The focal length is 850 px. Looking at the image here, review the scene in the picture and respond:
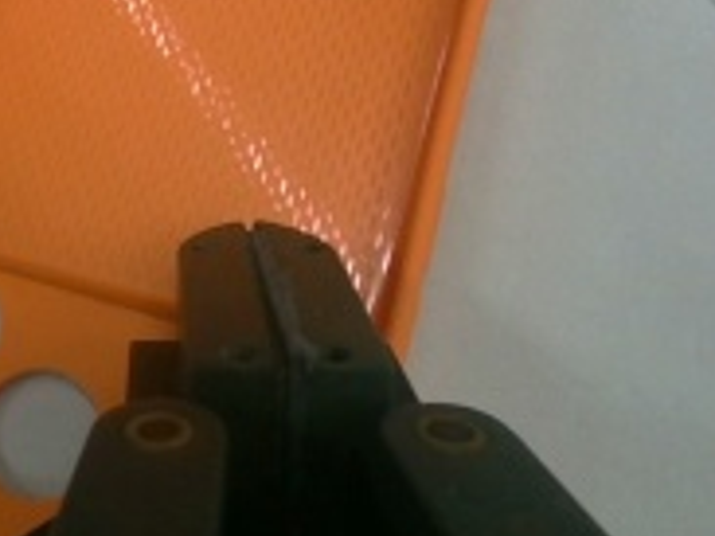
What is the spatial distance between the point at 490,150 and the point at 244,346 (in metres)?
0.060

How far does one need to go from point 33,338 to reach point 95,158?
1.05 inches

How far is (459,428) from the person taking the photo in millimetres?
76

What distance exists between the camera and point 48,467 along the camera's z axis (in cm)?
10.9

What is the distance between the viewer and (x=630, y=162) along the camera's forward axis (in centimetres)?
12.6

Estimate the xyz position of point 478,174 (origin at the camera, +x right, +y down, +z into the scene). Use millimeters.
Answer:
(16, -13, 123)

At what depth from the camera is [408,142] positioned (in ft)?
0.397

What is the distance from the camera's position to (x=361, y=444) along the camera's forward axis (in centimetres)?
7.5

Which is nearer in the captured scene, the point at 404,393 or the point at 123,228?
the point at 404,393

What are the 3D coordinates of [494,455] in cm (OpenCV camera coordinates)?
(1.0, 1.5, 7.1)

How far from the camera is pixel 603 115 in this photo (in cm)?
12.7

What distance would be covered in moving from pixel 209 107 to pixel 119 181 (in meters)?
0.017

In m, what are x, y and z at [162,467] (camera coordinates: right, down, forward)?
(-0.015, 0.016, 0.065)

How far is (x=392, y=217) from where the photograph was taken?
11.9 centimetres

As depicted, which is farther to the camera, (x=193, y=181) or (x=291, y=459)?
(x=193, y=181)

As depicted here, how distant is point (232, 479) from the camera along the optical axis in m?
0.074

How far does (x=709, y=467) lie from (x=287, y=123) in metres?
0.070

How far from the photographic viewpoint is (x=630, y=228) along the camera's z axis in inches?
4.89
